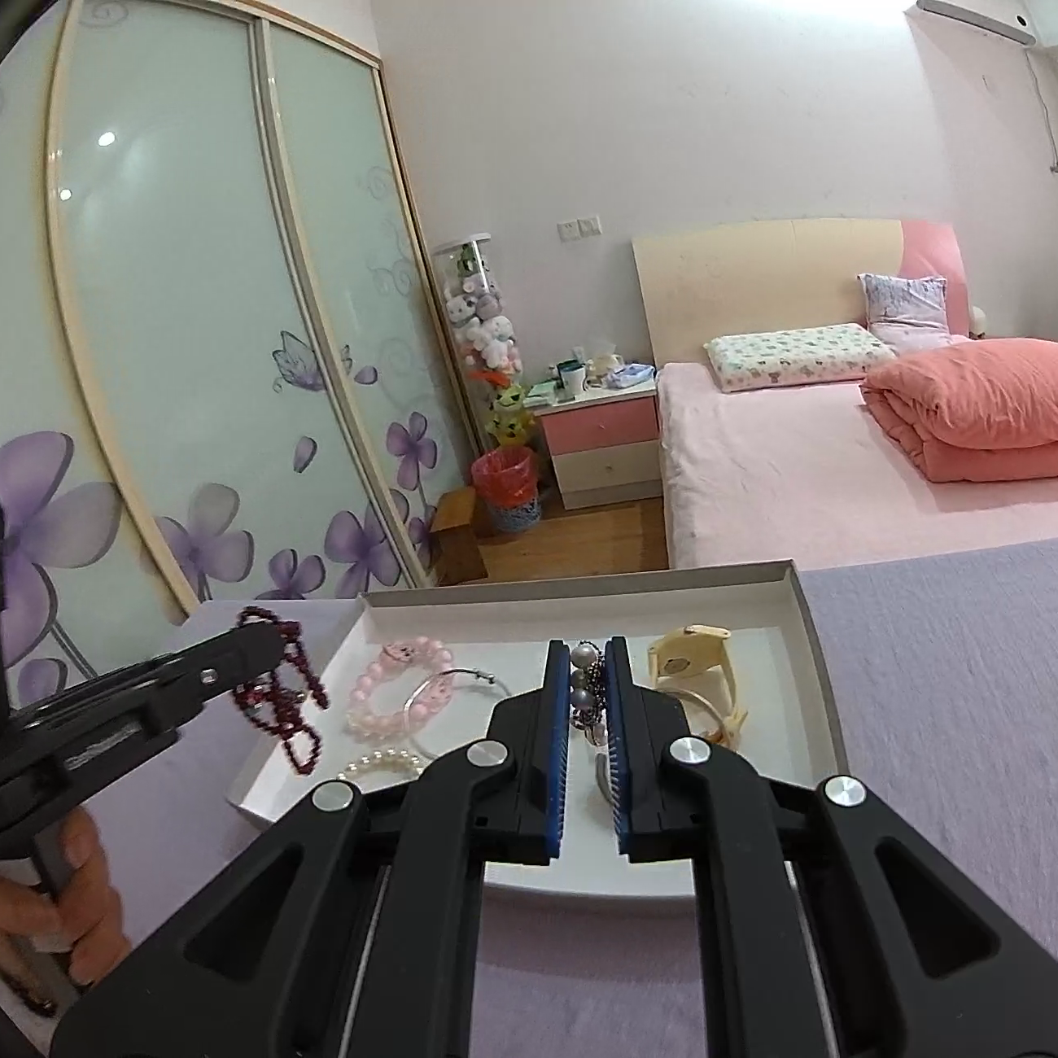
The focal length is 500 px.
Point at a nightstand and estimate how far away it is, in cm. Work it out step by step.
Position in the image: (604, 435)
Edges: (592, 389), (611, 503)
Size in pixels = √((611 - 592)² + (503 - 389)²) = 116 px
Actual size ≈ 46.1 cm
Distance from the camera = focal length · actual size / size in pixels = 500 · 46.1 / 116 = 198.7 cm
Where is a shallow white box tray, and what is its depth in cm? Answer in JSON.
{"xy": [496, 630], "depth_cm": 34.9}
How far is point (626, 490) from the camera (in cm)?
198.5
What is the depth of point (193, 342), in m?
0.817
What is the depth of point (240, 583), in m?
0.942
